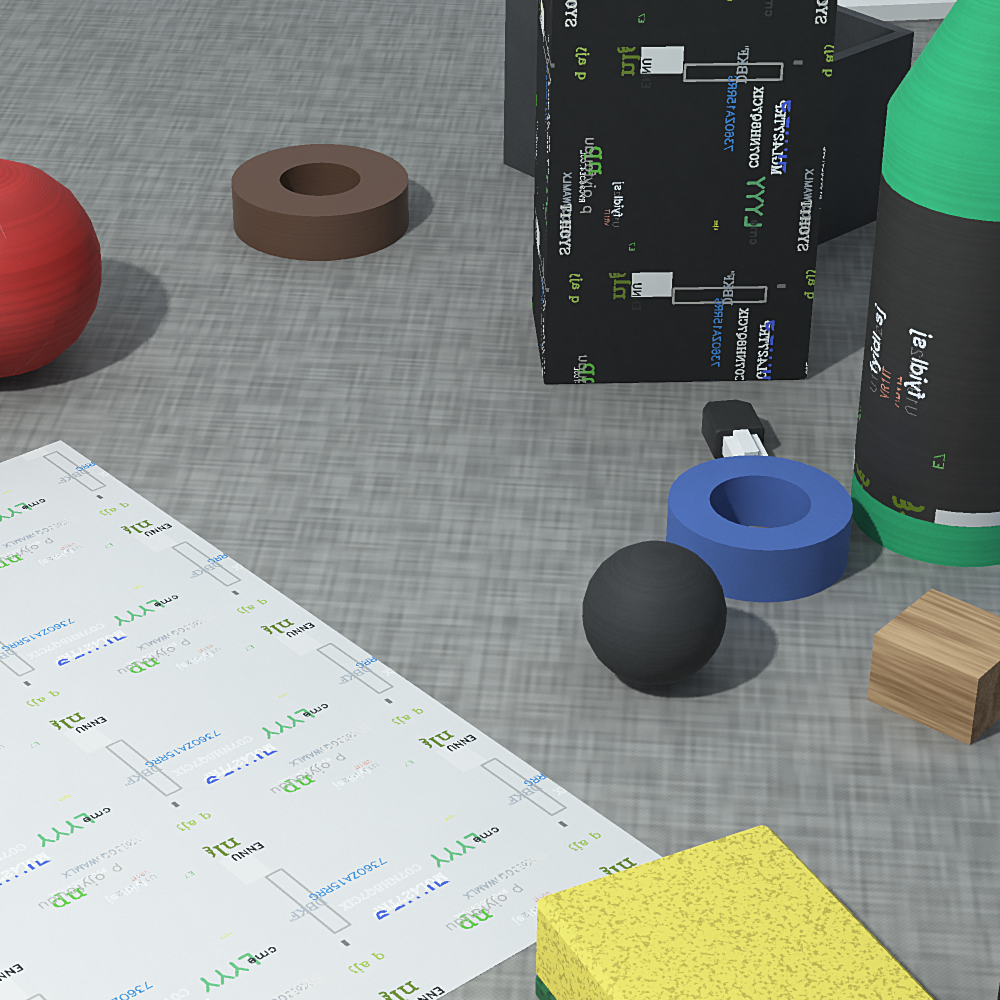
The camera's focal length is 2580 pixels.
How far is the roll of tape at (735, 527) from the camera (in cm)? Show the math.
True size ≈ 5.6 cm
Edge pixels: (667, 523), (849, 534)
Size in pixels = √((849 - 667)² + (534 - 523)²) = 182 px
Distance = focal length × true size / size in pixels = 2580 × 5.6 / 182 = 79.4 cm
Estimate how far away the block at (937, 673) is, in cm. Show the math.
True size ≈ 3.9 cm
Edge pixels: (918, 722), (966, 603)
Size in pixels = √((966 - 918)² + (722 - 603)²) = 128 px
Distance = focal length × true size / size in pixels = 2580 × 3.9 / 128 = 78.6 cm
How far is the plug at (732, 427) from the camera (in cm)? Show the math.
True size ≈ 2.1 cm
Edge pixels: (702, 430), (762, 426)
Size in pixels = √((762 - 702)² + (430 - 426)²) = 60 px
Distance = focal length × true size / size in pixels = 2580 × 2.1 / 60 = 90.3 cm
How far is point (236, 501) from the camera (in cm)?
84.6
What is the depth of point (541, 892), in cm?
67.7
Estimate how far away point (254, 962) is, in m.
0.653
